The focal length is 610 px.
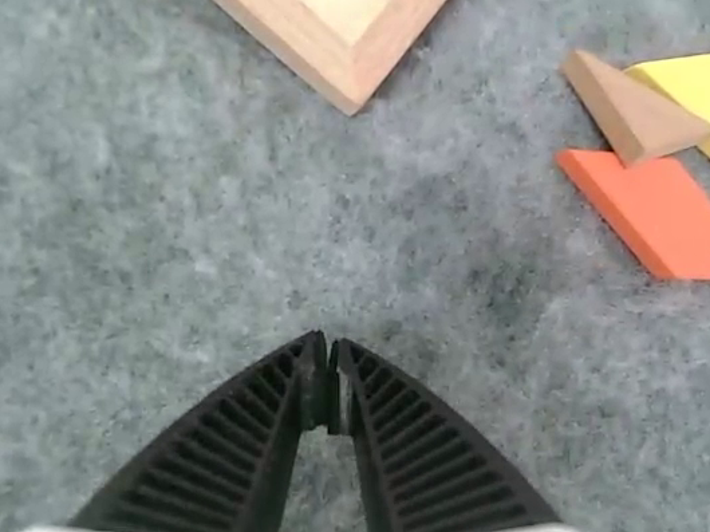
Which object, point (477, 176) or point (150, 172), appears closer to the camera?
point (150, 172)

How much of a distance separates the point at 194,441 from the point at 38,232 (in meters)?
0.057

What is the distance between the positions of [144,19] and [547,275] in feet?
0.384

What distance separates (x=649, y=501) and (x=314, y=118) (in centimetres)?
13.9

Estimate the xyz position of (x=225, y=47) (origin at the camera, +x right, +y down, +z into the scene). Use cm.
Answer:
(-2.9, -4.9, 13.7)

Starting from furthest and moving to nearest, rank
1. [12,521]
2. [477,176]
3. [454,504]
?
[477,176] > [12,521] > [454,504]

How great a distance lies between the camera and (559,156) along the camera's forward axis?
164 mm

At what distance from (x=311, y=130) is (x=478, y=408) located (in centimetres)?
8.1

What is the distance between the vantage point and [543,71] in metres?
0.166

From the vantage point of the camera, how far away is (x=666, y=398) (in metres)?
0.175

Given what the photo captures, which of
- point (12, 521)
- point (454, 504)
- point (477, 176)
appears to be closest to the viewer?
point (454, 504)

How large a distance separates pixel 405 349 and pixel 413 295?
13mm

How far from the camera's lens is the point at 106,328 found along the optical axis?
0.128m

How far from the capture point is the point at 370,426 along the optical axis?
0.105m

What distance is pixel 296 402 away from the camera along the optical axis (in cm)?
11.5

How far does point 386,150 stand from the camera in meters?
0.150

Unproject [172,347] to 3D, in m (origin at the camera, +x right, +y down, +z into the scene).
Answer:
(-0.040, 0.018, 0.132)

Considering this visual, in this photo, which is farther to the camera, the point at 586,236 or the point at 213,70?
the point at 586,236

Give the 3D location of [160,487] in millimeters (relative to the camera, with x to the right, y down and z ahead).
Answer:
(-28, 32, 90)

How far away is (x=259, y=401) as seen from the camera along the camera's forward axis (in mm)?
109

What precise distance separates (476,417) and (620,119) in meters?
0.086

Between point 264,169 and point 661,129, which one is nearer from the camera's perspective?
point 264,169

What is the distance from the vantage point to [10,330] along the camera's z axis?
0.122 m
